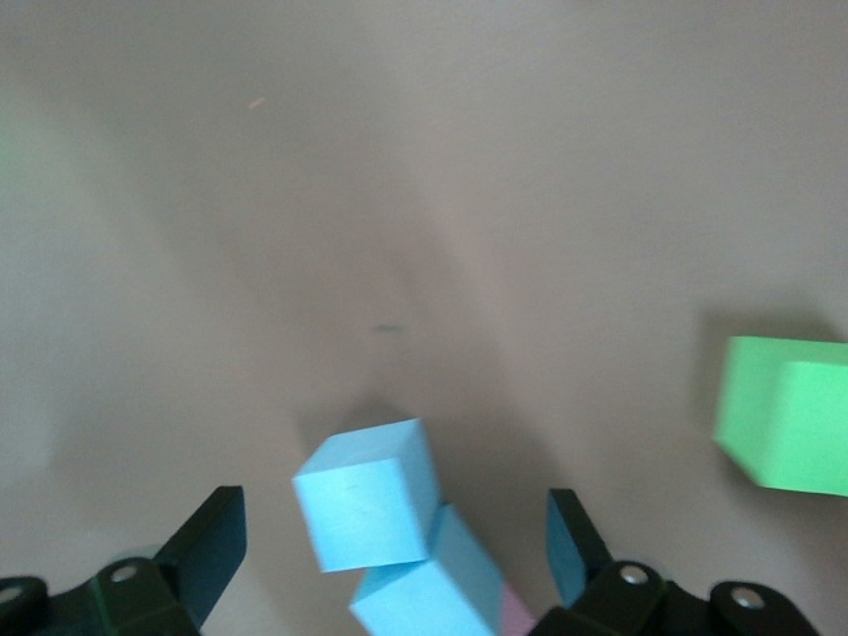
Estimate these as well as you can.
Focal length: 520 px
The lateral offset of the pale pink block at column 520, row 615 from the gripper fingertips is 71 mm to the right.
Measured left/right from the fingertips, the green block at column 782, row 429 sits 170 mm to the right.
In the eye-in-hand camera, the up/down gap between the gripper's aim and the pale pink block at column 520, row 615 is 146 mm down.
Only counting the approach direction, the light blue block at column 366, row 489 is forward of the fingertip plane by 107 mm.
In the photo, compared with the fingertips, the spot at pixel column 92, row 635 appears lower.
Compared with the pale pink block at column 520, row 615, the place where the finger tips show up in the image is higher.
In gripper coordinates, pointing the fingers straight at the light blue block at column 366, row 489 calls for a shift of 23 mm to the left and 36 mm down.
